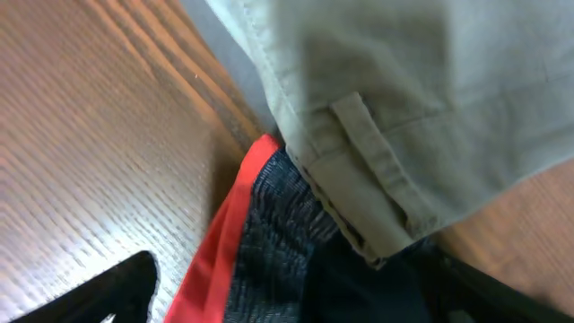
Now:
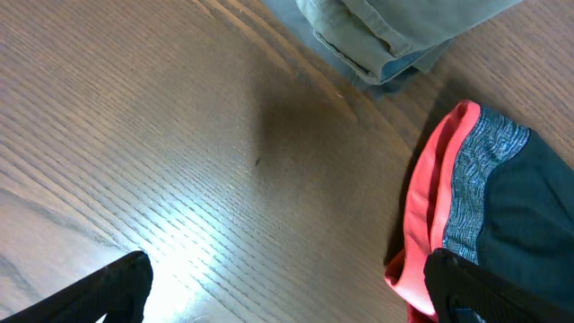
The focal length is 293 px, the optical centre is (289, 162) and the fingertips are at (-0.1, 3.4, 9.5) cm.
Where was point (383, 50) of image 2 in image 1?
[394, 222]
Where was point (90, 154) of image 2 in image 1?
out of view
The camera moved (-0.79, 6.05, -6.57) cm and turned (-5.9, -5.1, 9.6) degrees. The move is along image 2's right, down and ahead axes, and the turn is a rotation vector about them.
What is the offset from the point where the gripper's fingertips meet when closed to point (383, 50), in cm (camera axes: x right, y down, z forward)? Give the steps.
Match in image 1: (394, 222)
Lens distortion: small
Corrected for the turn = (394, 222) rotated by (5.9, 5.1, -9.6) degrees = (429, 172)
Parallax in y = 172 - 50 = 122 px
Pixels from centre = 172 - 162 = 10 px
Depth = (focal length · move down - pixels from centre · move ahead) / parallax = (293 · 6.05 - 10 · (-6.57)) / 122 = (1772.65 - (-65.7)) / 122 = 1838.35 / 122 = 15.1 cm
Right of the camera = (x - centre x) · depth / focal length = (383 - 289) · 15.1 / 293 = 4.8 cm
Down from the camera = (y - centre y) · depth / focal length = (50 - 162) · 15.1 / 293 = -5.8 cm
From the fingertips = (right, down, depth) - fingertips = (4.8, -5.8, 15.1) - (-0.1, 3.4, 9.5) = (4.9, -9.2, 5.6) cm
Would closing now pinch that exact spot? no
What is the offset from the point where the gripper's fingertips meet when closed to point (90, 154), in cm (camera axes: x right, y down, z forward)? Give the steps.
Match in image 1: out of view, so can't triangulate
Estimated depth ≈ 21.4 cm
Right of the camera ≈ -14.7 cm
Down from the camera ≈ -0.5 cm
From the fingertips = (right, down, depth) - fingertips = (-14.7, -0.5, 21.4) - (-0.1, 3.4, 9.5) = (-14.6, -3.9, 11.9) cm
Would closing now pinch that exact spot? no
